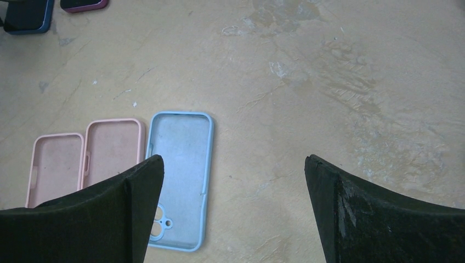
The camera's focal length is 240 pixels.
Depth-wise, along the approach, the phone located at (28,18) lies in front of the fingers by 10.6 inches.
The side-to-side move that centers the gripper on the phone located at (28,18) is 12.0 inches to the left.
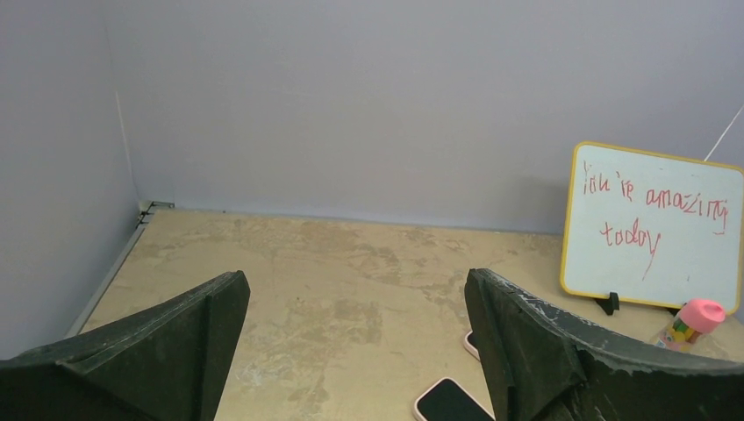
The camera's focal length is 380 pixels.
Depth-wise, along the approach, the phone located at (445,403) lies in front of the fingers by 2.3 inches.
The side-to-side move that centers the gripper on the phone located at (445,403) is 3.6 inches to the right.
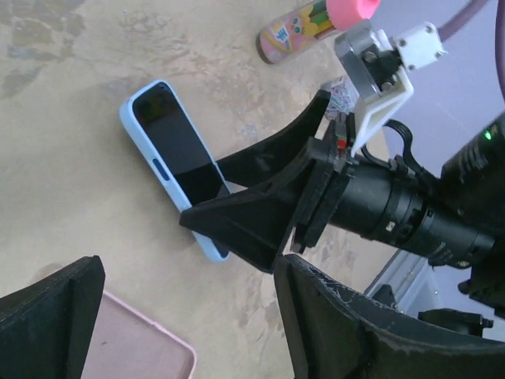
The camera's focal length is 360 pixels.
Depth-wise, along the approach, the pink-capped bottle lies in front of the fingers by 11.9 inches.
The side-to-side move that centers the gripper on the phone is 1.1 inches to the left.
